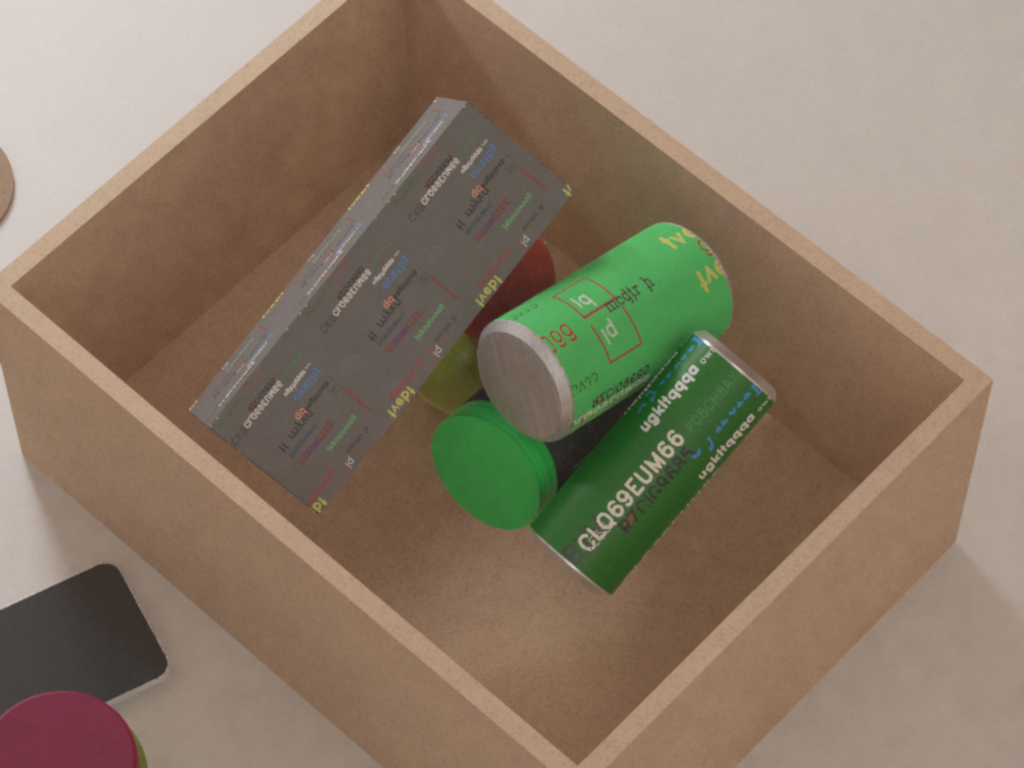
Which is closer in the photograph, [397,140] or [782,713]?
[782,713]

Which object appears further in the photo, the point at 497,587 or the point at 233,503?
the point at 497,587

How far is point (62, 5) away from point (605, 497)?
0.53 metres

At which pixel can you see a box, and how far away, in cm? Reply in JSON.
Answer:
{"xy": [381, 301], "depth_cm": 175.1}

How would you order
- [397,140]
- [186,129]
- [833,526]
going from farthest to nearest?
[397,140] → [186,129] → [833,526]

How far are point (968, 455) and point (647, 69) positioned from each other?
0.36 m

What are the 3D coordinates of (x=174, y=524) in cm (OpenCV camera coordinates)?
(-17.0, 7.1, 180.8)

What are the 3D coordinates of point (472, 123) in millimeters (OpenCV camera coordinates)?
(-19, -127, 1752)

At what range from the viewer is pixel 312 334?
174.5 cm

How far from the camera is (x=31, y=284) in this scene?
1.79 m

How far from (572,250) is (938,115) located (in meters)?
0.23

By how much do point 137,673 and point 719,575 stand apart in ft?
1.01

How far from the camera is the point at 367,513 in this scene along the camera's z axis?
190.0 centimetres

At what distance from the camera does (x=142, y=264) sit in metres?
1.87

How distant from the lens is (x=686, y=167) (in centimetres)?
181.1

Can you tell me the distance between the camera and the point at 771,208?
6.565ft

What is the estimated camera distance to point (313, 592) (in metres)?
1.72

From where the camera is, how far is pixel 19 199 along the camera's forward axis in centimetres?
200.3
